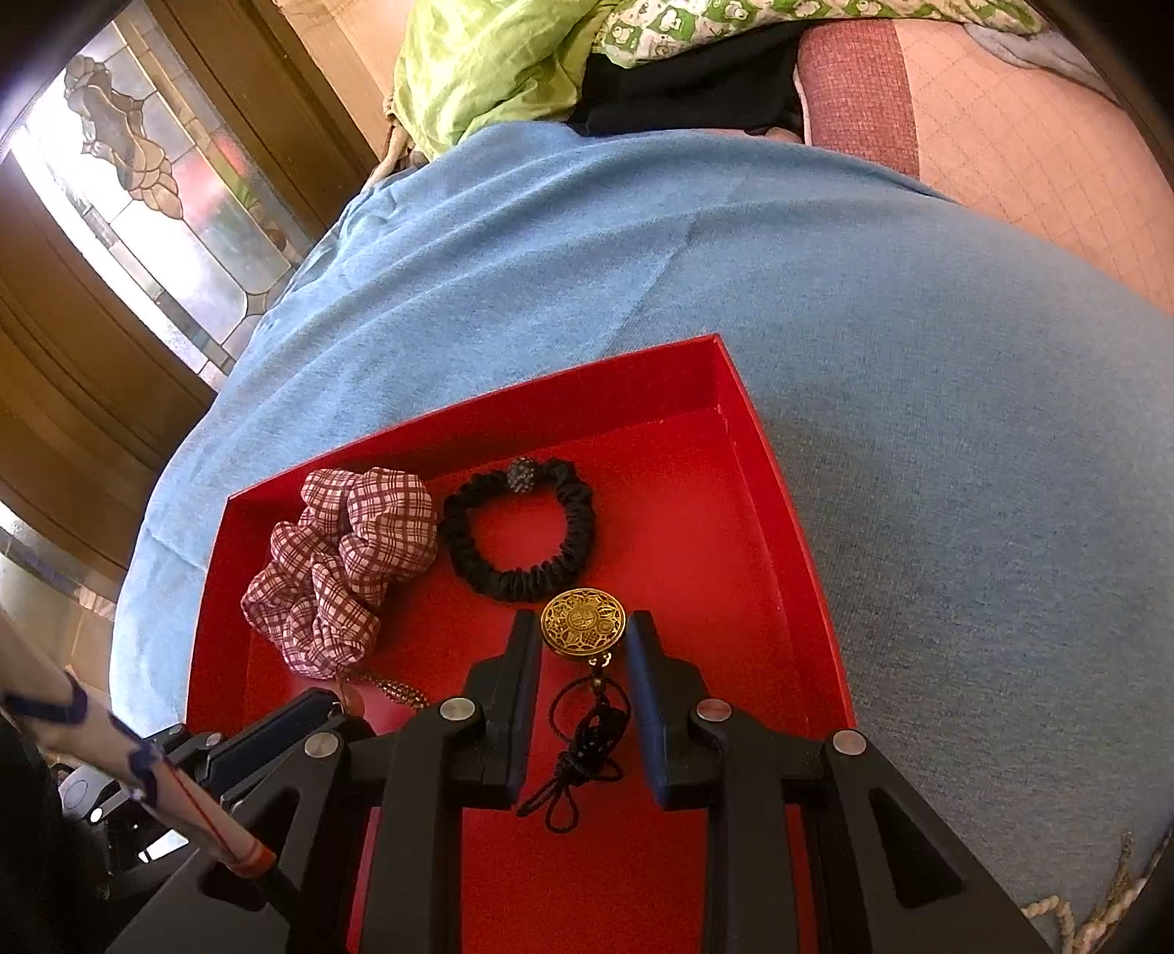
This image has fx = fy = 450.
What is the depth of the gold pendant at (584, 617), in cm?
13.2
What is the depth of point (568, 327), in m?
0.214
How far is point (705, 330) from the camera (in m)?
0.189
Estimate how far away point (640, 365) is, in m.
0.145
